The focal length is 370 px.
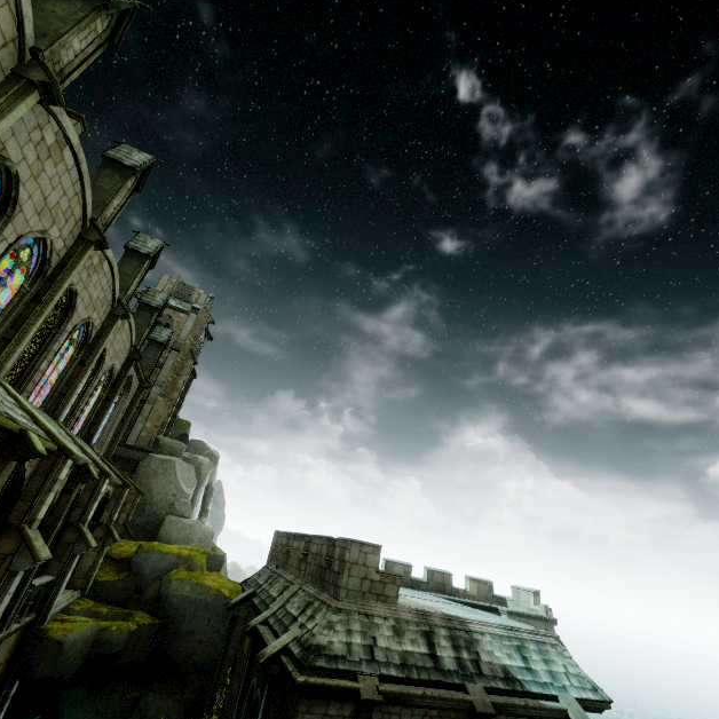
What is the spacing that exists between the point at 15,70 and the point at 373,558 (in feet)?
56.7

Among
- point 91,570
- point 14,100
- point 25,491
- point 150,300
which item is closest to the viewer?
point 14,100

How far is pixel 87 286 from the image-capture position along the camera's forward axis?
1593 centimetres

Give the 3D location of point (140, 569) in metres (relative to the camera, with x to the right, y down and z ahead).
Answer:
(-13.00, 12.42, 21.62)

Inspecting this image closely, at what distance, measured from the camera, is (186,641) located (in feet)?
64.4

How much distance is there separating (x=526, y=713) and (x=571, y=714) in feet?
5.33

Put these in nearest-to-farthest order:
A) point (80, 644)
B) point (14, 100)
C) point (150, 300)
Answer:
point (14, 100)
point (80, 644)
point (150, 300)

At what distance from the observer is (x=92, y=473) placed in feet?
45.4

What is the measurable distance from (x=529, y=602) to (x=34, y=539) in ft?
100

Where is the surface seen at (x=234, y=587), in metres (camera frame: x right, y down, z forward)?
(-7.61, 13.80, 22.09)

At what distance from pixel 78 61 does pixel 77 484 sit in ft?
45.2

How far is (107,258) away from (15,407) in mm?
8738

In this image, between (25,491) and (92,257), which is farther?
(92,257)

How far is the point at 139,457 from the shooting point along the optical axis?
97.0ft

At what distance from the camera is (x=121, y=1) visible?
10975 mm

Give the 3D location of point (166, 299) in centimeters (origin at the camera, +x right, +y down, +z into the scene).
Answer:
(-1401, -436, 2653)

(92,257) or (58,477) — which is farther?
(92,257)

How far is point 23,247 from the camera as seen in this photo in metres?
11.6

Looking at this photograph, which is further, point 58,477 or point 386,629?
point 386,629

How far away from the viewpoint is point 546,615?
25.8m

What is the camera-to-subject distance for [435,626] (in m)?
12.9

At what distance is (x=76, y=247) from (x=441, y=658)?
19420 millimetres

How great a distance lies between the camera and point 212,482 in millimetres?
37817
